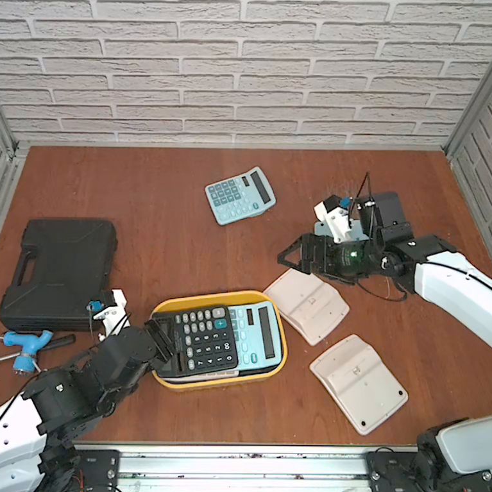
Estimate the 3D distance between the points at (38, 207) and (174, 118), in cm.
40.4
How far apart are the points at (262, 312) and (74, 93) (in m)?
0.69
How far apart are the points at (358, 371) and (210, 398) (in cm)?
27.1
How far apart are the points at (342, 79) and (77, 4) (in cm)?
62.2
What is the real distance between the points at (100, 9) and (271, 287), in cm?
68.2
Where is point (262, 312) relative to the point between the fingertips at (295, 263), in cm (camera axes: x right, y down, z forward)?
-5.9, 9.3, 1.1
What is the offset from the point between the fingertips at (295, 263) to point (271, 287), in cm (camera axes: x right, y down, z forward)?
-3.0, 6.7, 10.5
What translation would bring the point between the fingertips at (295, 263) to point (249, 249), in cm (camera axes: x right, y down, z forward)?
-7.0, -0.4, 17.7
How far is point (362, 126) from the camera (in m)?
1.22
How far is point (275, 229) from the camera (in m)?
1.07
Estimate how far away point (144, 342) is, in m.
0.63
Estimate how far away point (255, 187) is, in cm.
111.2
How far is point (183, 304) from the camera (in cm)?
90.8
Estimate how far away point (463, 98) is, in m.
1.15
